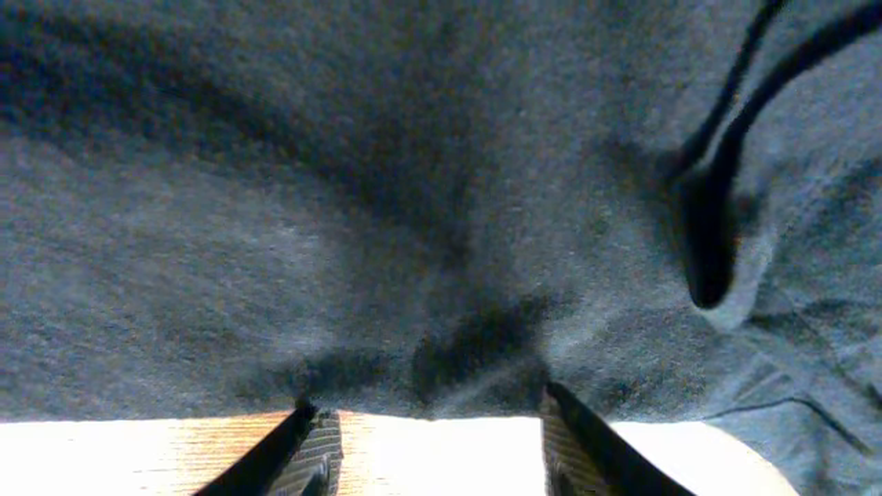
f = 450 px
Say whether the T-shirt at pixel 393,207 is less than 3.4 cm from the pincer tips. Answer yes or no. no
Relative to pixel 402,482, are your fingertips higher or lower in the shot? higher
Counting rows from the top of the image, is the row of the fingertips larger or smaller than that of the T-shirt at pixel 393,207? larger
